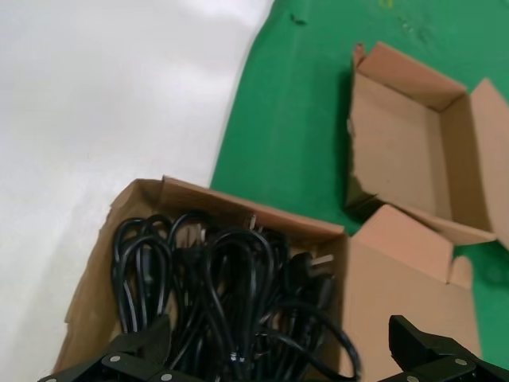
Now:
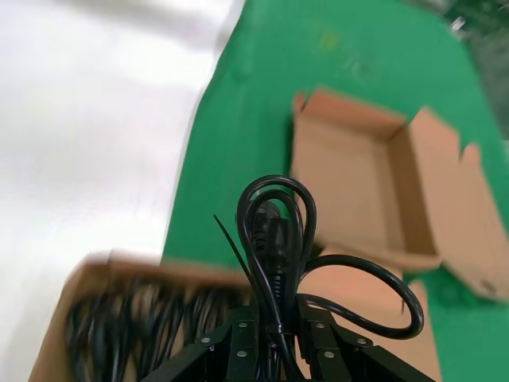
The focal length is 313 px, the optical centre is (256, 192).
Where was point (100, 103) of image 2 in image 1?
[150, 26]
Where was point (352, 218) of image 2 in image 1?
[402, 183]
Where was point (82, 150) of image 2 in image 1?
[130, 72]
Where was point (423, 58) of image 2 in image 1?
[484, 30]
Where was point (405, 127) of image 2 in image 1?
[465, 96]
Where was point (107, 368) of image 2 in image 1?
[152, 296]
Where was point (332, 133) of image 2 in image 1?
[387, 93]
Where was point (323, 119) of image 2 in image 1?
[379, 77]
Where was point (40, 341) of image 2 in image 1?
[80, 260]
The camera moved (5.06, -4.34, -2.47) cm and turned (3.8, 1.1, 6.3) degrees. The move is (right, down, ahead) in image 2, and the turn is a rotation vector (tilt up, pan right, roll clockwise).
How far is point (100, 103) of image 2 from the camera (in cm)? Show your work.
Same point in image 1: (150, 26)
Lens distortion: small
With the camera's turn undone = (150, 26) rotated by (-3.8, -1.1, -6.3) degrees = (131, 63)
Parallax in y = 63 - 103 = -40 px
Pixels from centre = 63 - 192 = -129 px
Depth = (focal length * move down - pixels from centre * move ahead) / parallax = (313 * (-4.34) - (-129) * (-2.47)) / (-40) = (-1358.42 - 318.63) / (-40) = -1677.05 / (-40) = 41.9 cm
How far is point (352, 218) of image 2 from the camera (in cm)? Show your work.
Same point in image 1: (402, 183)
Lens distortion: small
With the camera's turn undone = (402, 183) rotated by (-3.8, -1.1, -6.3) degrees = (394, 188)
Parallax in x = 394 - 352 = 42 px
Pixels from centre = 394 - 256 = 138 px
Depth = (focal length * move right - pixels from centre * move ahead) / parallax = (313 * 5.06 - 138 * (-2.47)) / 42 = (1583.78 - (-340.86)) / 42 = 1924.64 / 42 = 45.8 cm
